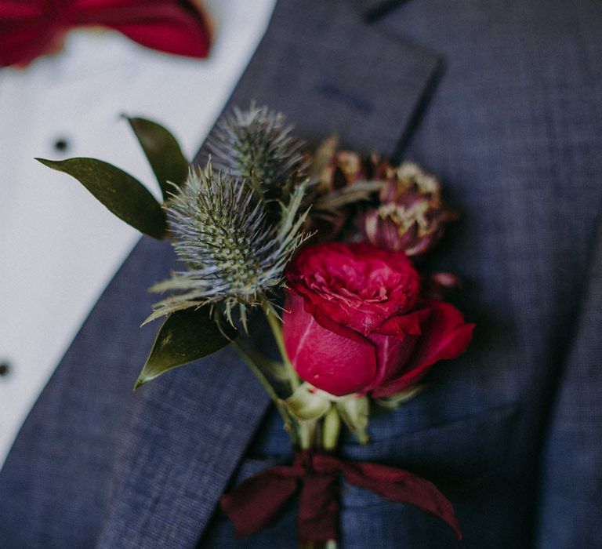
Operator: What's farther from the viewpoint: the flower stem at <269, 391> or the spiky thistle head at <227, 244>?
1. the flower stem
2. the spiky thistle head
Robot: 1
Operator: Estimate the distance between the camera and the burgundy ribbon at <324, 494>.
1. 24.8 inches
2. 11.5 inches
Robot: 2
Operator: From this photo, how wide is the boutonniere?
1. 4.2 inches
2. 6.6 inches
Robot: 1
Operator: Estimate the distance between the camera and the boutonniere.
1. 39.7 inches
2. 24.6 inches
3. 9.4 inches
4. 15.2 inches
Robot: 3
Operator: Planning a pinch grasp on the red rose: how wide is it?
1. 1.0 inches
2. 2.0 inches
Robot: 2
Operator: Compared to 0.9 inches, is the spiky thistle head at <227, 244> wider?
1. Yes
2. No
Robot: 1
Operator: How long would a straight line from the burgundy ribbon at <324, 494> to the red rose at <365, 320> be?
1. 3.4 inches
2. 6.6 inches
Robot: 1
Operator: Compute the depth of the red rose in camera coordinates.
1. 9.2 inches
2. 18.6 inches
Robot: 1
